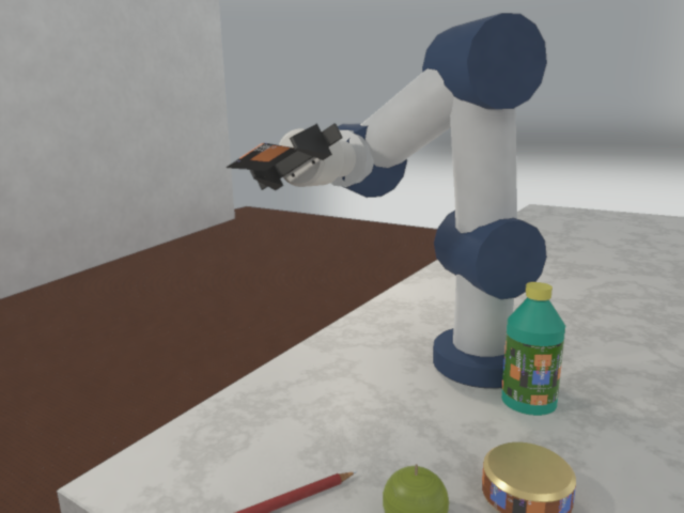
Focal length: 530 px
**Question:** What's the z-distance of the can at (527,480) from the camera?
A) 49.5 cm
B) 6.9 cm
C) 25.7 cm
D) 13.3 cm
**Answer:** A) 49.5 cm

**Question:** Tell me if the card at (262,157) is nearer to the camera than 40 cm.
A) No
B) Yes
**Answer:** A) No

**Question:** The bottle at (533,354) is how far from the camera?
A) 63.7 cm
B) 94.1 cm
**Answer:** A) 63.7 cm

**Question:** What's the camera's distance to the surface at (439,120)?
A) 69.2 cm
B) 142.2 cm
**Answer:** A) 69.2 cm

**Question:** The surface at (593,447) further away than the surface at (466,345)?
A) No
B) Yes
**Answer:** A) No

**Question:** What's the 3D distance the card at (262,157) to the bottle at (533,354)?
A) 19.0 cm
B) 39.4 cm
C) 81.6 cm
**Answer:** B) 39.4 cm

